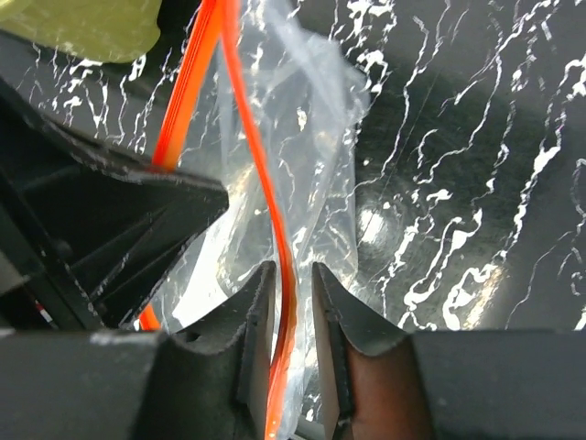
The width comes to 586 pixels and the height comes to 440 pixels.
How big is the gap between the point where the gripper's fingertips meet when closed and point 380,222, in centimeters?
24.1

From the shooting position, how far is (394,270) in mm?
375

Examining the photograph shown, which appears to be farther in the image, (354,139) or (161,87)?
(161,87)

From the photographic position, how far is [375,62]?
13.99 inches

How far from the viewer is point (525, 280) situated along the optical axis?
35.7 cm

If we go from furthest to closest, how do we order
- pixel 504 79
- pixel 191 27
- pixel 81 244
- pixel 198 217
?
pixel 191 27
pixel 504 79
pixel 198 217
pixel 81 244

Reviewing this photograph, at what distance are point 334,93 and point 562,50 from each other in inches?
8.41

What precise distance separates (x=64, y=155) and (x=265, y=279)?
0.236 feet

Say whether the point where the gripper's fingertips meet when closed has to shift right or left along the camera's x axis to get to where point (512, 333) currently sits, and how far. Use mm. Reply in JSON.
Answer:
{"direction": "right", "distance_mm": 23}

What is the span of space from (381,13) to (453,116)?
0.408 feet

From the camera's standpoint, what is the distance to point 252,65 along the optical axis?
37.2 cm

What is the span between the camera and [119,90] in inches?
15.64

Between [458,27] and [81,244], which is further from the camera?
[458,27]

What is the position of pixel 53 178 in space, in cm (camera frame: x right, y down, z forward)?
(-5.9, -1.1, 8.6)

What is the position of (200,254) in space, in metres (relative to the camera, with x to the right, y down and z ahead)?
(-0.108, 0.034, 0.405)

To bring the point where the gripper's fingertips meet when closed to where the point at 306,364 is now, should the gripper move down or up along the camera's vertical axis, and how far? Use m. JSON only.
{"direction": "down", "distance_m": 0.137}

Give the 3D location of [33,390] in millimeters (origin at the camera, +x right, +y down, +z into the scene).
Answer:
(-23, 14, 31)

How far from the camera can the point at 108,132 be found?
40.5 centimetres

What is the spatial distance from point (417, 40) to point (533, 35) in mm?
104

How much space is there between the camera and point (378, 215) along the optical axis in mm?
371

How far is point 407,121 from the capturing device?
35.7 cm

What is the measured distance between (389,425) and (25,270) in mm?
80

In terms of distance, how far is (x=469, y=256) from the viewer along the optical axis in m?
0.362

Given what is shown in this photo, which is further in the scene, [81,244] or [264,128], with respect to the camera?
[264,128]

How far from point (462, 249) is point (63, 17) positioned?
0.405m

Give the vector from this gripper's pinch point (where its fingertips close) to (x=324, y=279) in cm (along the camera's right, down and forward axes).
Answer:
(1.2, 0.0, -2.3)

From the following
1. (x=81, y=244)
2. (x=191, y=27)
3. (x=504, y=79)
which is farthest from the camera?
(x=191, y=27)
